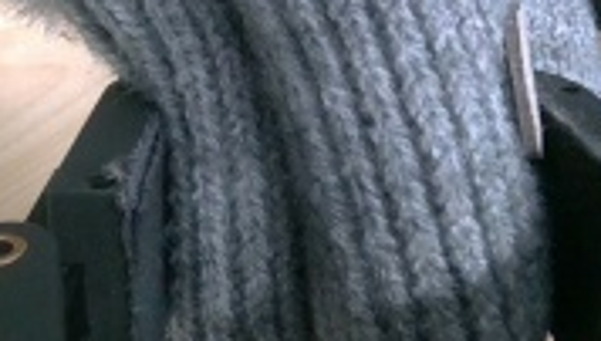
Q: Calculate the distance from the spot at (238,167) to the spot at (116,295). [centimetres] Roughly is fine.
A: 2
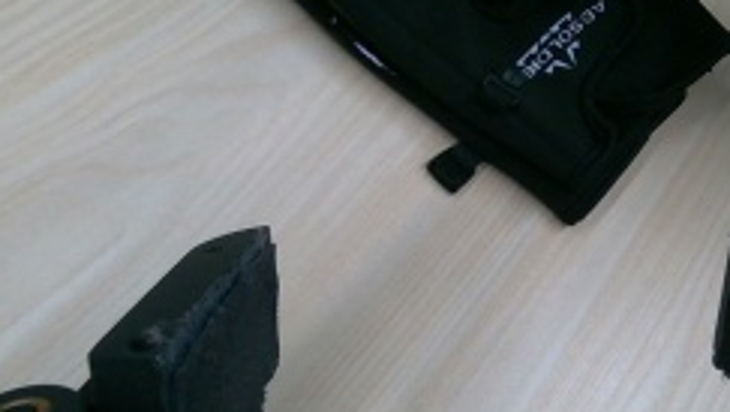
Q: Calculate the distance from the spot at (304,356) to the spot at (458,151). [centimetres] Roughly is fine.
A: 9
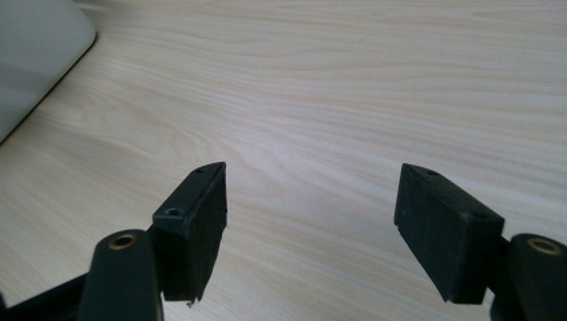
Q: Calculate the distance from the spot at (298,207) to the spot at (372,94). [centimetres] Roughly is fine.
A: 10
